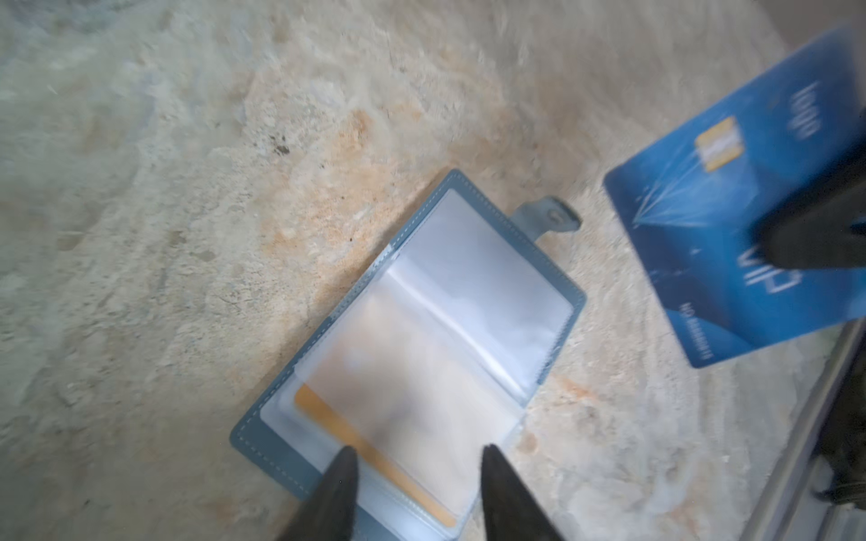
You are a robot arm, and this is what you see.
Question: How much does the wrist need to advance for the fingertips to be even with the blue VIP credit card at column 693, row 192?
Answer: about 3.5 centimetres

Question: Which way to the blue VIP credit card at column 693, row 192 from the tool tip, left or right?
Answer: right

